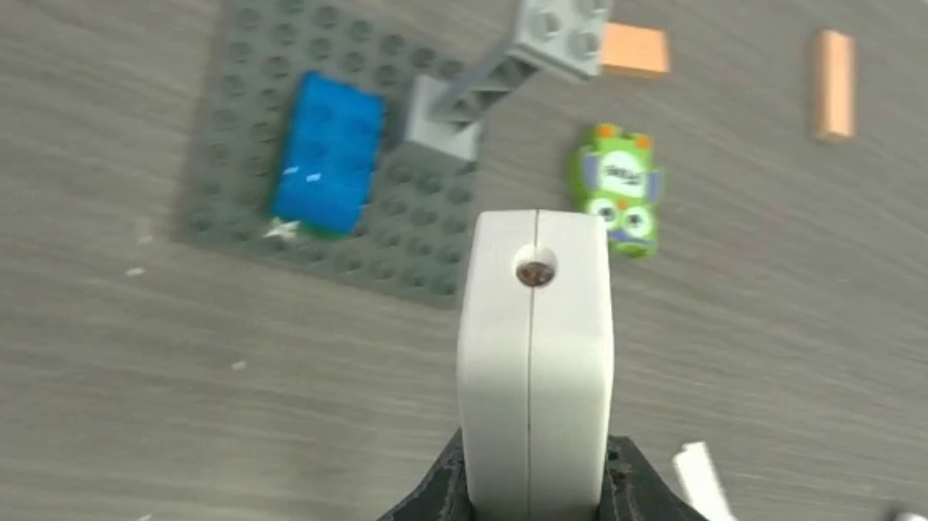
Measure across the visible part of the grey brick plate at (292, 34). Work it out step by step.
Actual size ~ 12.5 cm
Edge pixels: (310, 272), (374, 24)
Size in the image = sqrt((374 - 310)**2 + (272 - 24)**2) = 256 px
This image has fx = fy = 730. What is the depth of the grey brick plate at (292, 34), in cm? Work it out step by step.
Distance from the camera = focal length * actual size / size in the image = 730 * 12.5 / 256 = 35.6 cm
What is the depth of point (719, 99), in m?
0.475
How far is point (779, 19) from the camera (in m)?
0.510
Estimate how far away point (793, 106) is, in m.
0.512
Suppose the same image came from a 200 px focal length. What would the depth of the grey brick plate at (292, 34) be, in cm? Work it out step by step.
Distance from the camera = focal length * actual size / size in the image = 200 * 12.5 / 256 = 9.8 cm
